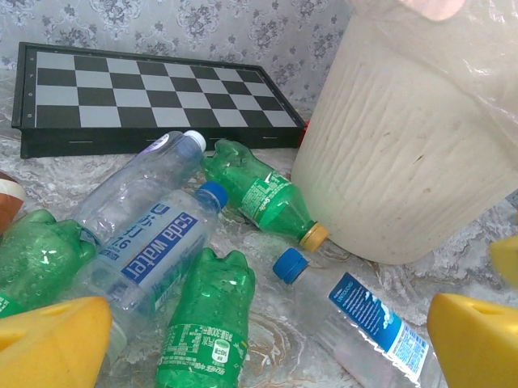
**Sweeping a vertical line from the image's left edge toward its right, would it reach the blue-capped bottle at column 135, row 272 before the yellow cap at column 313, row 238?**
yes

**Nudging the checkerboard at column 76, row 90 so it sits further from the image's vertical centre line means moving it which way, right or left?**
left

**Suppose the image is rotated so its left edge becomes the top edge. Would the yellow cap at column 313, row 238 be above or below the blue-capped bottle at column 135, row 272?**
below

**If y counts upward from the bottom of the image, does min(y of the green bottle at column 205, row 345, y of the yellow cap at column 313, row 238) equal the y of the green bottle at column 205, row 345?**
yes

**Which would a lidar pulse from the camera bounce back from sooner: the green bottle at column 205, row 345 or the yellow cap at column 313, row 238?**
the green bottle

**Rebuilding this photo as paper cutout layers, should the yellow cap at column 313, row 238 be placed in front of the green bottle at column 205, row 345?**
no

